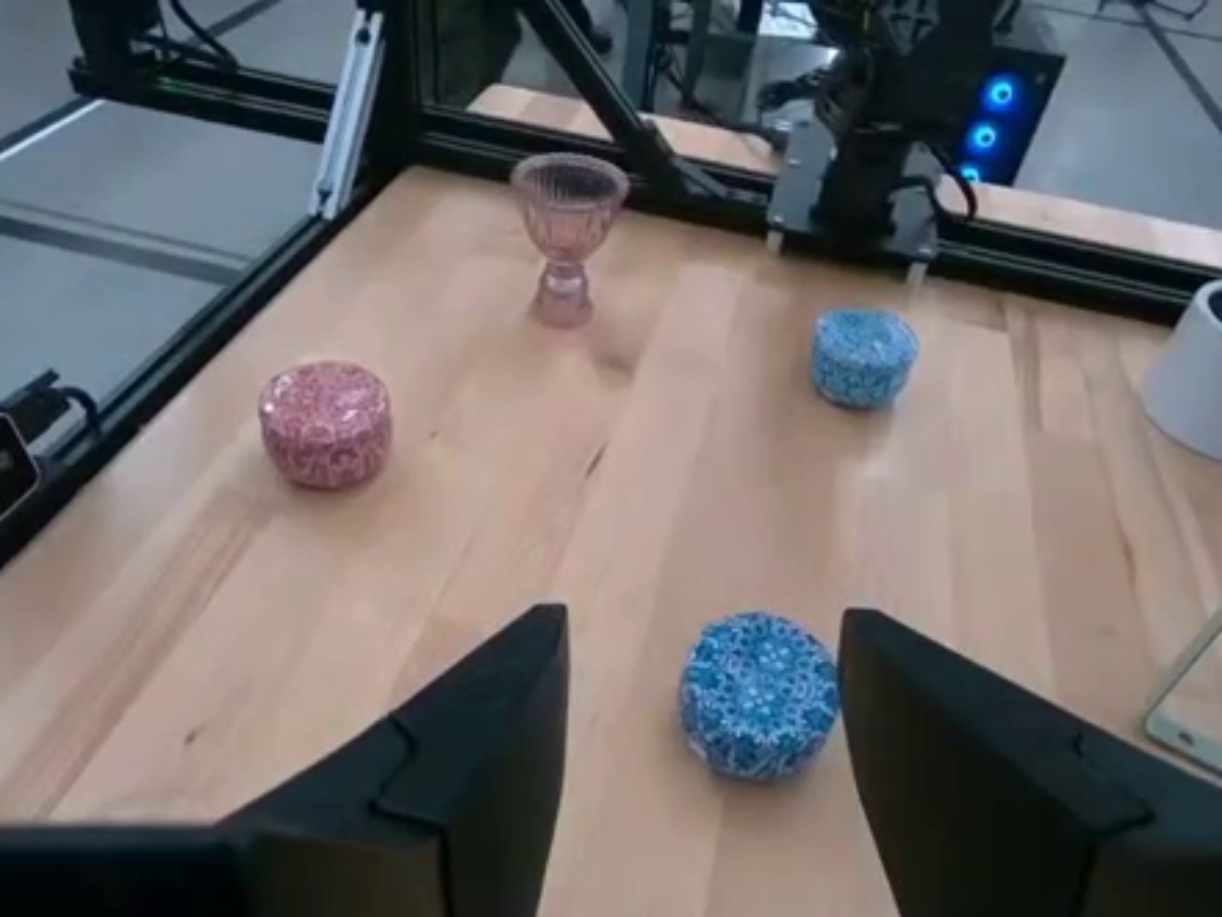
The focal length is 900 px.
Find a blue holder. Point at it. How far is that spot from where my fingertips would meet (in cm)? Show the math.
Where the fingertips would meet: at (717, 645), depth ≈ 10.9 cm
Blue holder: at (760, 677), depth ≈ 34.8 cm
Ahead = object depth − fingertip depth = 34.8 − 10.9 = 23.9 cm
Right of the fingertips ≈ 4.0 cm
Down from the fingertips ≈ 5.3 cm
Distance = √(ahead² + right² + down²) = √(23.9² + 4.0² + 5.3²) = 24.8 cm
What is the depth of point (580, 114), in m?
0.791
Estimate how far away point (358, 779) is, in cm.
6.5
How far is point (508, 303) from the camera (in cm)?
58.4
